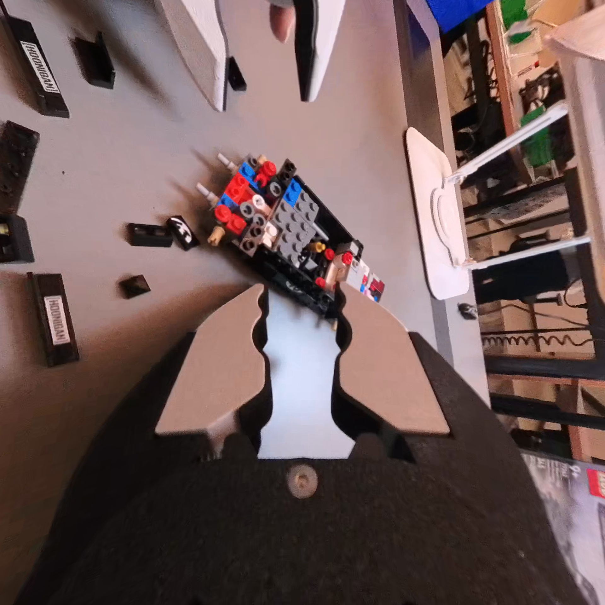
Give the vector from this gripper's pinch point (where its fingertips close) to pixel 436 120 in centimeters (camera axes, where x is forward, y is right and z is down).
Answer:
(26.6, 21.7, -28.6)

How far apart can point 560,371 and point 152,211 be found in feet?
1.892

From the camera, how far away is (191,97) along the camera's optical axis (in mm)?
135

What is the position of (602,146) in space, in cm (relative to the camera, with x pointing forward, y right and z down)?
(21.6, 25.5, -13.3)

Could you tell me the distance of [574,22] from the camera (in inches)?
8.49

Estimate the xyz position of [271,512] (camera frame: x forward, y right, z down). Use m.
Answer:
(0.045, -0.006, 0.037)

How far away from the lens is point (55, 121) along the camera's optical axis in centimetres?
9.7

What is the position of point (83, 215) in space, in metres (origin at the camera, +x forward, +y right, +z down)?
(0.100, -0.086, -0.034)

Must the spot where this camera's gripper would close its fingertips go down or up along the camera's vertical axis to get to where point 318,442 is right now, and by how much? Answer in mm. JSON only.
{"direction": "down", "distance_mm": 100}

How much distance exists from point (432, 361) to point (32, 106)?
0.168 metres

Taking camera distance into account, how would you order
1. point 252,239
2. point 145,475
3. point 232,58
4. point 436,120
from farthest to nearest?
1. point 436,120
2. point 232,58
3. point 252,239
4. point 145,475

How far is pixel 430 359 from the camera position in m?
0.082

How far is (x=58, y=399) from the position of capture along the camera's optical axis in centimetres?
9.0

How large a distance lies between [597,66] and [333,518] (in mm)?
386

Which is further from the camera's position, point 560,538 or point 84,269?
point 560,538

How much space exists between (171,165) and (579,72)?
0.361 m

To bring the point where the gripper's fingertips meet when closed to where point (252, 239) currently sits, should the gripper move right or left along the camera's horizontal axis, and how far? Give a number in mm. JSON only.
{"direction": "left", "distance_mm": 24}

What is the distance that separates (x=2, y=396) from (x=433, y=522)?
12.4 cm

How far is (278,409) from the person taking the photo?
150mm

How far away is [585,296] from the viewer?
1.125 metres

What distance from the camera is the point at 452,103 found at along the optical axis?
3.072 meters

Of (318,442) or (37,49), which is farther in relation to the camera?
(318,442)

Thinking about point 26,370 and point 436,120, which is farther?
point 436,120

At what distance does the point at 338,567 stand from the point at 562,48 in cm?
37.5

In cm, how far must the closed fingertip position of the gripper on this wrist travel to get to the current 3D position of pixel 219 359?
7.3

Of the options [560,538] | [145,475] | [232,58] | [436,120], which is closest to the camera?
[145,475]

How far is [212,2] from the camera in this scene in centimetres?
9.1
